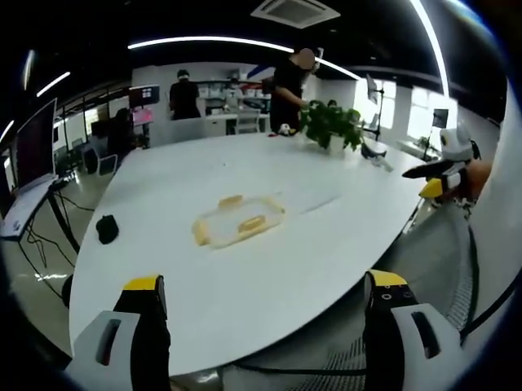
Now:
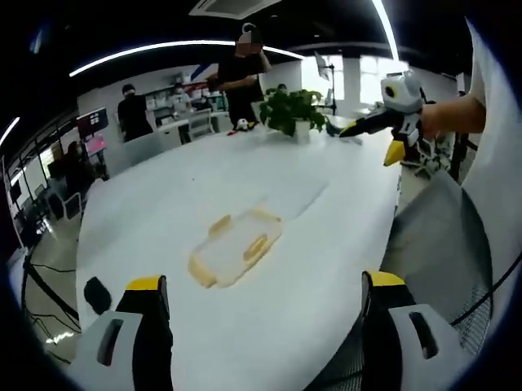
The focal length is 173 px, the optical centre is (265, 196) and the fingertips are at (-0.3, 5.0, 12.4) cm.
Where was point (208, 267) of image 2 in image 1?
[208, 231]
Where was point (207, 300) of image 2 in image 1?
[198, 256]
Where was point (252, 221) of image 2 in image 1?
[260, 206]
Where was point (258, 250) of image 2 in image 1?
[254, 227]
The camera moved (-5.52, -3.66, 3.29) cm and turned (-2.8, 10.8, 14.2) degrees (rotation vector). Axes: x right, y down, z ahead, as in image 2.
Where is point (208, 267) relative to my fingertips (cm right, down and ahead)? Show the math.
In image 1: (208, 231)
Lens distortion: too large to triangulate
Depth ≈ 27.5 cm
Right of the camera ≈ -9.9 cm
Down from the camera ≈ 12.5 cm
Offset = (right, down, depth) - fingertips = (-9.9, 12.5, 27.5) - (-0.3, 5.0, 12.4) = (-9.6, 7.5, 15.1) cm
Would the fingertips close on that exact spot? no
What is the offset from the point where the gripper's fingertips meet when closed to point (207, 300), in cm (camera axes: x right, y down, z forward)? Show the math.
In image 1: (198, 256)
Lens distortion: too large to triangulate
Depth ≈ 22.1 cm
Right of the camera ≈ -8.9 cm
Down from the camera ≈ 16.0 cm
Offset = (right, down, depth) - fingertips = (-8.9, 16.0, 22.1) - (-0.3, 5.0, 12.4) = (-8.6, 11.0, 9.7) cm
Would the fingertips close on that exact spot? no
